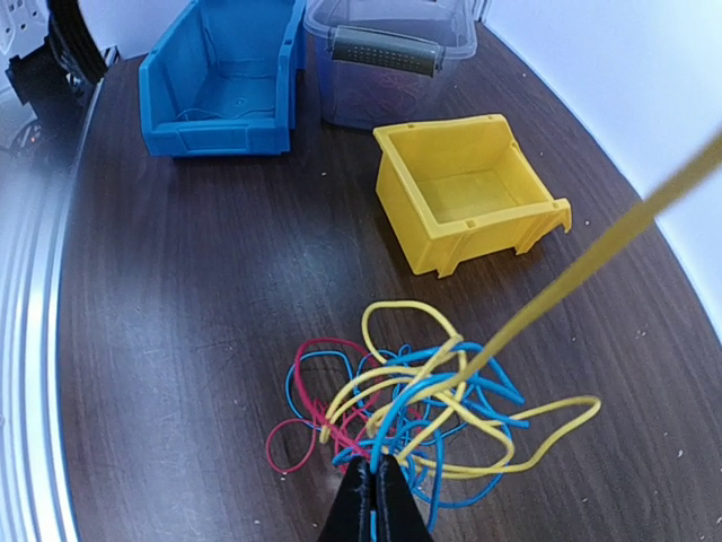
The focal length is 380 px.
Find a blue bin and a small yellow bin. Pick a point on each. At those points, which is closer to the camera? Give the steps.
Blue bin: pixel (220, 79), depth ≈ 45.2 cm
Small yellow bin: pixel (468, 203), depth ≈ 38.1 cm
Comparison: 38.1 < 45.2
Closer to the camera: small yellow bin
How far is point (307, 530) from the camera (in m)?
0.225
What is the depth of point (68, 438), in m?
0.225
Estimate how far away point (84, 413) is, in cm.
23.8
